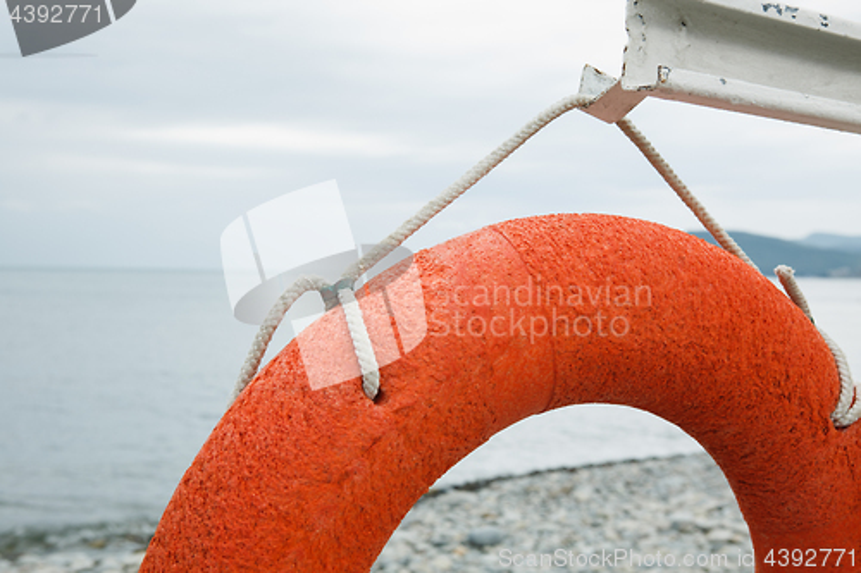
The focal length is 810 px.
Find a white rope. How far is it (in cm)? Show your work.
Position in the image: (383, 253)
Edge pixels: (231, 401), (579, 95)
Apparent span = √((579 - 231)² + (401 - 95)²) = 463 px
Physical span ≈ 39.0 cm
Distance from the camera = focal length · physical span / apparent span = 810 · 39.0 / 463 = 68.2 cm
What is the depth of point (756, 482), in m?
0.850
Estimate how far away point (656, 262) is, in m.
0.726
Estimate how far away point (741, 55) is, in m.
0.722
